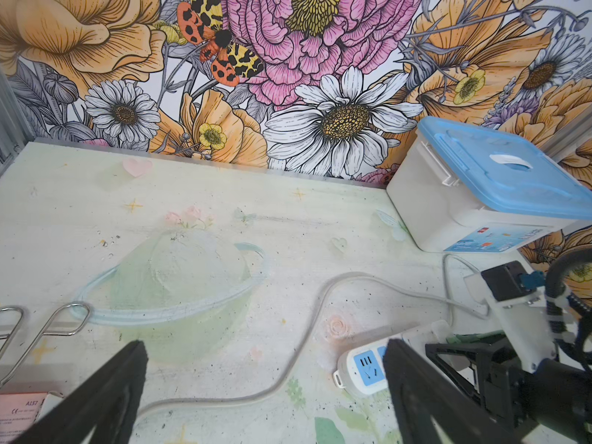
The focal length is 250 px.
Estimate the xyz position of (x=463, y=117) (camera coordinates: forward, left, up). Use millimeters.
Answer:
(602, -371, 222)

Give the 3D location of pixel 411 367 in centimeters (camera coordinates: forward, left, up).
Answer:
(8.6, -3.6, -4.4)

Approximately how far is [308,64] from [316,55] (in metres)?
0.018

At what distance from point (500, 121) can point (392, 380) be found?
73.7 cm

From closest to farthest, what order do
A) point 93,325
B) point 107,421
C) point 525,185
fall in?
point 107,421
point 93,325
point 525,185

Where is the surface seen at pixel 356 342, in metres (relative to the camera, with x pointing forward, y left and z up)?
(0.406, -0.092, -0.176)

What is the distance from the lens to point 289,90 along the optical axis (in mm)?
480

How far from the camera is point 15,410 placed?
0.652 feet

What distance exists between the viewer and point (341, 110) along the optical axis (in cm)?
53.4

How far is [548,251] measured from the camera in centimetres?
72.4

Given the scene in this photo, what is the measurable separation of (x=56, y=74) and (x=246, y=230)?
40.8 cm

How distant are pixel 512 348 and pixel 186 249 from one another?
42.5 cm

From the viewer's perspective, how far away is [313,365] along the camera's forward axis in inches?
14.24

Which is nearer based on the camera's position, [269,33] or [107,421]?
[107,421]

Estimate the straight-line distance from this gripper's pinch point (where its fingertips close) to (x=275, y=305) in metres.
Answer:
0.309

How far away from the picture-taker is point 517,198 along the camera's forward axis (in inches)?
17.73

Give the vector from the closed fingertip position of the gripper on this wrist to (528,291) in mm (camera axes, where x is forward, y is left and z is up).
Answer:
(184, -241, -17)

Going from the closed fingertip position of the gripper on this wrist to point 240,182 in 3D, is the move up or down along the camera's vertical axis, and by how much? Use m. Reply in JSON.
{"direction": "up", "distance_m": 0.127}

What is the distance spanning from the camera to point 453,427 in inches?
2.73

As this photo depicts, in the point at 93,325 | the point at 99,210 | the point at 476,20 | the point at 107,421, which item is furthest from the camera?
the point at 476,20

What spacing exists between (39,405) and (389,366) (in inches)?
12.14

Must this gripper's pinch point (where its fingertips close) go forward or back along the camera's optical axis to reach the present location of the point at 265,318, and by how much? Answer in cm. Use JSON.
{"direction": "forward", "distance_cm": 28.1}

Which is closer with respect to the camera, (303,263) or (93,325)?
(93,325)

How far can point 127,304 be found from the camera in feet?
1.048

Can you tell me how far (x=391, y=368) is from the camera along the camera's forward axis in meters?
0.099

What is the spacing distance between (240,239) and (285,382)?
22.0cm

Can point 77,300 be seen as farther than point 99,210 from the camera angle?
No
